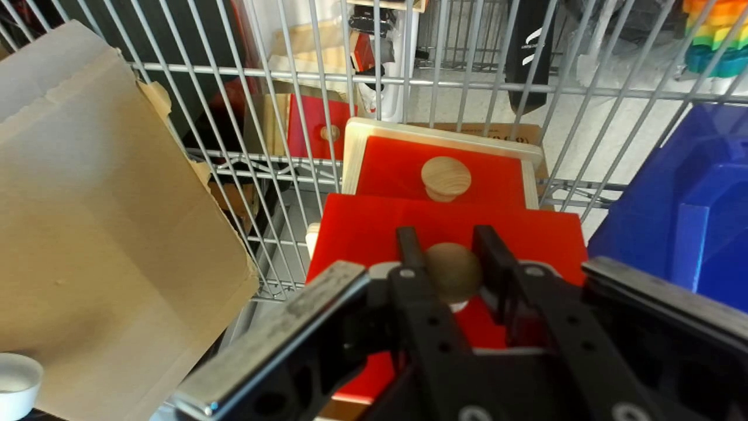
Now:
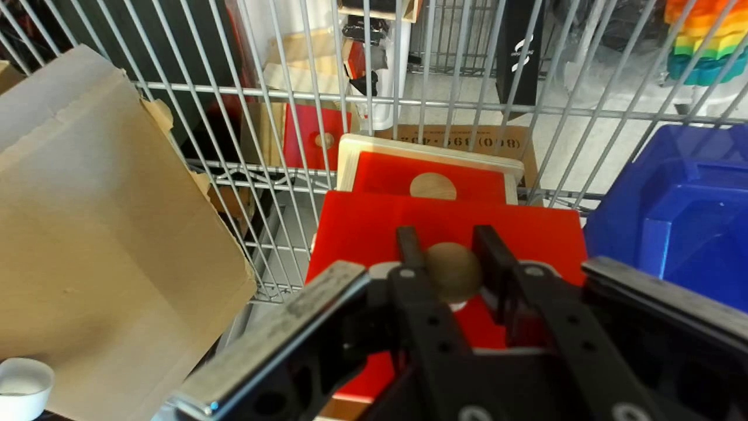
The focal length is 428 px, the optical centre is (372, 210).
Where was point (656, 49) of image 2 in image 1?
[673, 41]
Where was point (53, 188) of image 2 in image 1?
[42, 173]
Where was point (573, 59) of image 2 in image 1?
[586, 52]
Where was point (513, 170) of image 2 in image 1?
[532, 156]
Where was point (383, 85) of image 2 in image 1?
[390, 79]
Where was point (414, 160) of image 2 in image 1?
[425, 145]
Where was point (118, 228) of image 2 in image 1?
[112, 218]
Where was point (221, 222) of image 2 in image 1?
[222, 214]
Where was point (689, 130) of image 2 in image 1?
[725, 108]
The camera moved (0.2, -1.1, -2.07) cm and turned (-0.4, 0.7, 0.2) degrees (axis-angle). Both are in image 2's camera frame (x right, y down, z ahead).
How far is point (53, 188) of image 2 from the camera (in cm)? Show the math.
In image 1: (42, 173)
Lens distortion: small
Corrected for the turn = (42, 173) rotated by (0.4, -0.7, -0.2) degrees = (33, 171)
Parallax in x = 33 - 53 = -20 px
Pixels from centre = 33 - 372 = -339 px
Depth = (focal length * move right - pixels from centre * move ahead) / parallax = (428 * 0.2 - (-339) * (-2.07)) / (-20) = (85.6 - 701.73) / (-20) = -616.13 / (-20) = 30.8 cm
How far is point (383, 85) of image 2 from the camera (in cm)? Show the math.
In image 1: (390, 79)
Lens distortion: small
Corrected for the turn = (390, 79) rotated by (0.4, -0.7, -0.2) degrees = (384, 76)
Parallax in y = 76 - 85 = -9 px, too small to triangulate
Depth ≈ 79.9 cm
